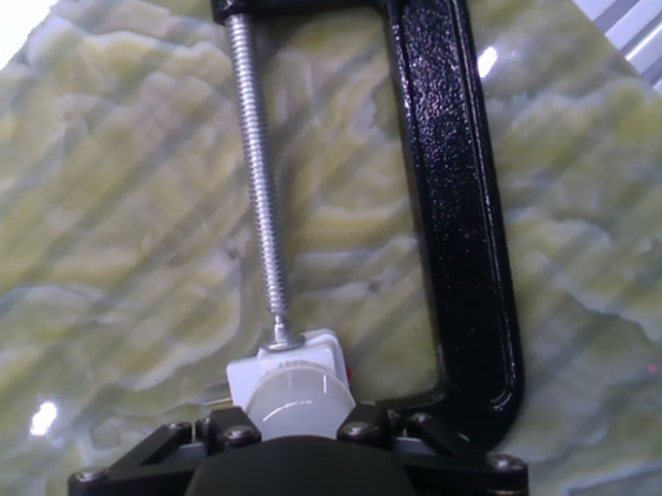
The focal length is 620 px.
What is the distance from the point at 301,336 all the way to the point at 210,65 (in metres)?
0.154

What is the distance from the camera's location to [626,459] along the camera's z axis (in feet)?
1.147

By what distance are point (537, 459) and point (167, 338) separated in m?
0.214

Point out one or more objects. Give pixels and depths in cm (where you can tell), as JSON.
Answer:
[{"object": "white square block", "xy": [290, 354]}, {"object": "black C-clamp", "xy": [458, 207], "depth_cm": 32.9}, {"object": "light bulb", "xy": [294, 400], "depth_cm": 20.7}]

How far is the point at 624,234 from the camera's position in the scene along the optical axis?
343 mm

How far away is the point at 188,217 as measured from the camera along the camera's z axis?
0.338m

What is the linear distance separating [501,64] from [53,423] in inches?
12.35

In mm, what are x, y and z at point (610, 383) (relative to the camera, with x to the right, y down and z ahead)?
(152, 74, 347)

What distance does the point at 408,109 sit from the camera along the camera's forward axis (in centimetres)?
32.5

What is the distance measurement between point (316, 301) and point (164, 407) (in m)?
0.103

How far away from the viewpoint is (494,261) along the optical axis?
331 millimetres

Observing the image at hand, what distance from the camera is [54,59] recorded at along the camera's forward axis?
33.3 cm

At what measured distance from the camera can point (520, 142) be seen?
0.340m

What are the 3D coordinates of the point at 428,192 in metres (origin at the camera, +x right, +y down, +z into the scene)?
(0.051, -0.029, 0.328)

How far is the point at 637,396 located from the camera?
348 millimetres
